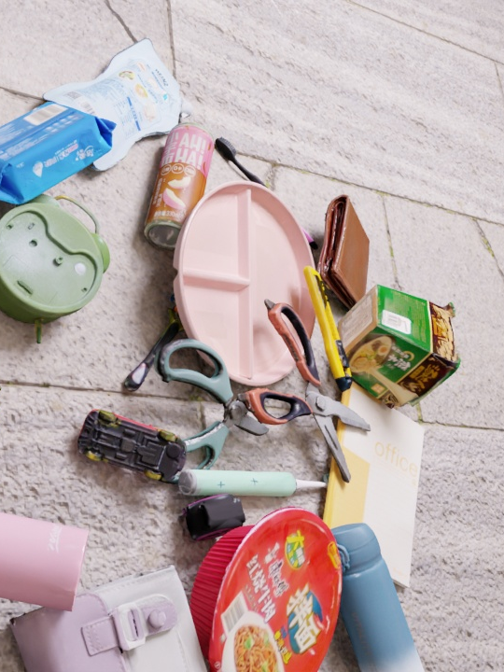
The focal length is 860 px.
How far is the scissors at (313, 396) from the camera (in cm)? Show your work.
Edges: (266, 300), (347, 481)
Actual span parallel to the image plane ≈ 22.2 cm
Span in pixels = √((347 − 266)² + (481 − 300)²) = 198 px
Depth = focal length × actual span / span in pixels = 860 × 22.2 / 198 = 96.4 cm
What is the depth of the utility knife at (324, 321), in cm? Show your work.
Edges: (311, 266), (345, 391)
Actual span parallel to the image plane ≈ 15.0 cm
Span in pixels = √((345 − 311)² + (391 − 266)²) = 130 px
Depth = focal length × actual span / span in pixels = 860 × 15.0 / 130 = 99.2 cm
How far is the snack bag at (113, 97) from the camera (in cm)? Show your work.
Edges: (46, 100), (147, 39)
Actual span parallel to the image plane ≈ 13.7 cm
Span in pixels = √((147 − 46)² + (100 − 39)²) = 118 px
Depth = focal length × actual span / span in pixels = 860 × 13.7 / 118 = 99.8 cm
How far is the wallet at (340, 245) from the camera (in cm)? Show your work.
Edges: (348, 197), (340, 302)
Actual span parallel to the image plane ≈ 13.2 cm
Span in pixels = √((348 − 340)² + (302 − 197)²) = 105 px
Depth = focal length × actual span / span in pixels = 860 × 13.2 / 105 = 108.1 cm
